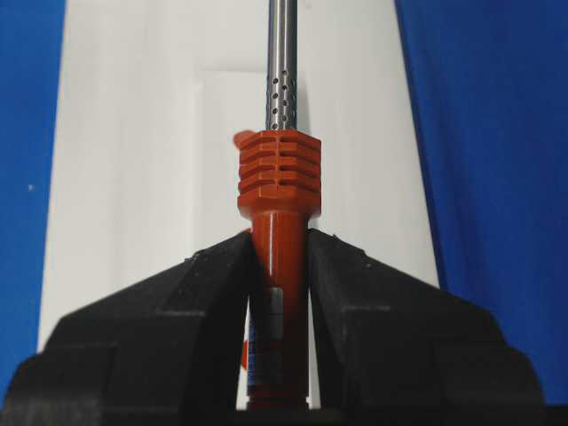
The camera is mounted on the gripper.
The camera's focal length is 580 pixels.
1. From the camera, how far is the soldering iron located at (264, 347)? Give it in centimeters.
14.6 centimeters
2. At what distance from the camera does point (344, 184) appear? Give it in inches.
14.0 inches
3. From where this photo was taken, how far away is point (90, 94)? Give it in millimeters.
363 millimeters
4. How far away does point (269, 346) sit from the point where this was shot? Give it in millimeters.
146 millimeters
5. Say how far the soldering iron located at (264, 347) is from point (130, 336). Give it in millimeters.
73 millimeters
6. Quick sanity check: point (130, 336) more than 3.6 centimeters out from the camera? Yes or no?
yes
